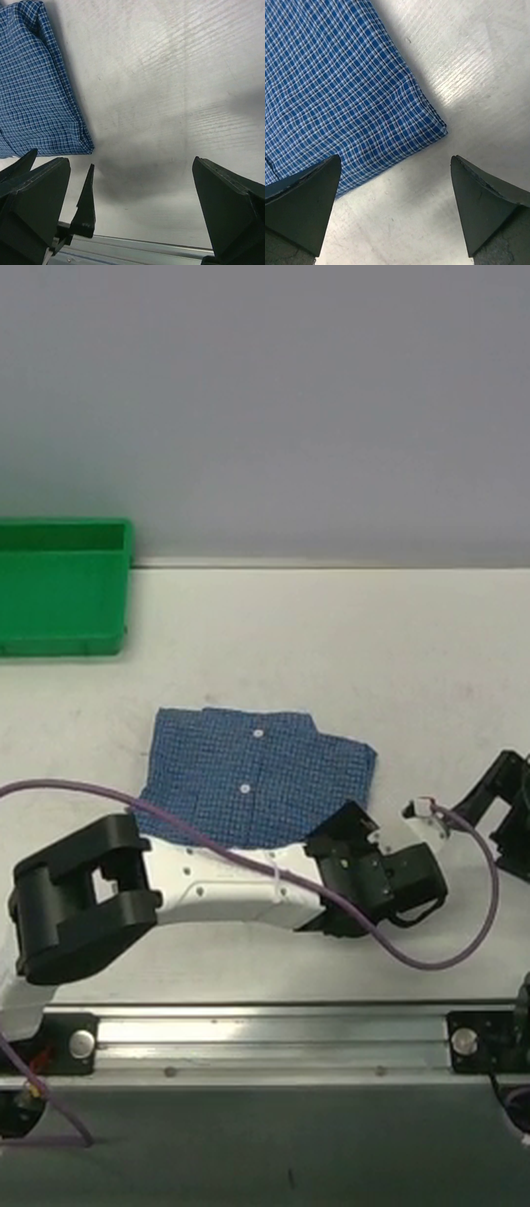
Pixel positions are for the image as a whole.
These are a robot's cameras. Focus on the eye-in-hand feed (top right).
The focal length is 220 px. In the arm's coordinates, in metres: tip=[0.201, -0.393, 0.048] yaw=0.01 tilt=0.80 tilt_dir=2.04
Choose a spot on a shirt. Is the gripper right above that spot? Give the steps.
Shirt: at (322, 83)
Spot straight below the gripper: (405, 154)
Gap right in the picture: about -0.065 m
Gap up in the picture: about 0.053 m
Picture right, in the arm's axes = (cos(yaw), sin(yaw)) = (cos(0.01), sin(0.01)) = (1.000, 0.010)
Picture up, in the arm's axes = (-sin(yaw), cos(yaw)) = (-0.010, 1.000)
Move = gap right * picture right + gap up * picture up = -0.065 * (1.000, 0.010) + 0.053 * (-0.010, 1.000) = (-0.066, 0.052) m
Target = tip + move = (0.201, -0.393) + (-0.066, 0.052) = (0.135, -0.341) m
Distance to move = sqrt((-0.066)^2 + 0.052^2) = 0.084 m
Lined up (within 0.02 m)? 0.084 >= 0.02, so no
